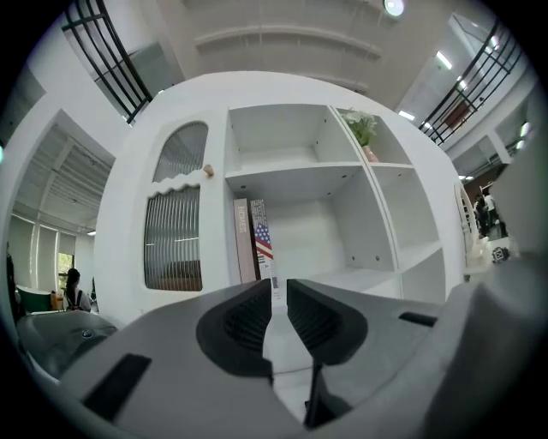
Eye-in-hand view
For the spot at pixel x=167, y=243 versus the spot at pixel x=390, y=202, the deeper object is the spot at pixel x=390, y=202.
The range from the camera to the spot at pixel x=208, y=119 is 34 cm.
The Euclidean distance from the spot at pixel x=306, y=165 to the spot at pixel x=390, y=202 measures 50 cm.
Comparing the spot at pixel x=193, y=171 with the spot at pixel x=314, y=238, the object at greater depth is the spot at pixel x=314, y=238.
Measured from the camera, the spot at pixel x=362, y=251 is 37 cm away.
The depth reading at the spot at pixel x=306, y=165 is 31 cm.
